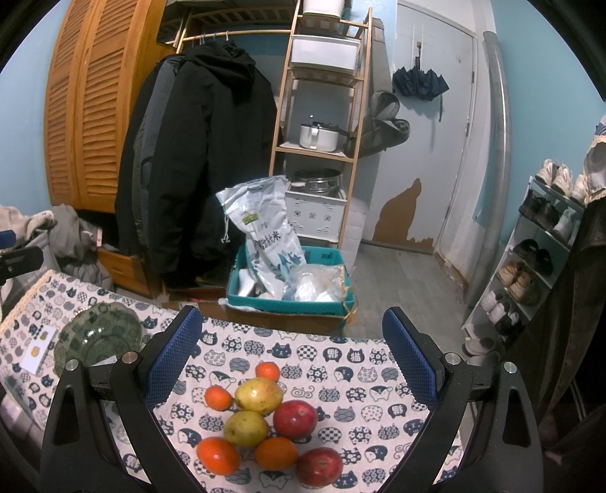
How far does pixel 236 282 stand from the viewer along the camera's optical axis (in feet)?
2.24

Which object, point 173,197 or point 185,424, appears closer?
point 185,424

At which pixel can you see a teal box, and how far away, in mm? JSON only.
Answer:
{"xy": [288, 277], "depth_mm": 668}

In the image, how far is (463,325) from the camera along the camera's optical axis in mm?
1017

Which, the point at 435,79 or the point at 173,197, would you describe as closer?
the point at 173,197

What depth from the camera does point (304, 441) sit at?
0.28 metres

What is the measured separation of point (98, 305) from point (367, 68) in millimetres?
1103

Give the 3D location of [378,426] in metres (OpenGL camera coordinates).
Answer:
(0.153, -0.325, -0.306)

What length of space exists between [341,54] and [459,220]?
4.918 feet

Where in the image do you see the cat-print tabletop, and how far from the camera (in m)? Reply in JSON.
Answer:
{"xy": [360, 364], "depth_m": 0.423}

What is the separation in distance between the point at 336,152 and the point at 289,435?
2.915ft

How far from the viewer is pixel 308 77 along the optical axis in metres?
0.78

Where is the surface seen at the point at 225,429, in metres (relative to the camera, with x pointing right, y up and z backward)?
(-0.096, -0.262, -0.246)

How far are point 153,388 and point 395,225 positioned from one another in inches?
72.00

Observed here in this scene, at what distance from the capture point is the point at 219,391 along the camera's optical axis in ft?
1.03

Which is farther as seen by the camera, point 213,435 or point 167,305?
point 167,305

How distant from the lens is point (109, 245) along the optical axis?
0.91 meters

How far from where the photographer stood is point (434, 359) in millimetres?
67

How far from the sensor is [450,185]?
146.0 cm
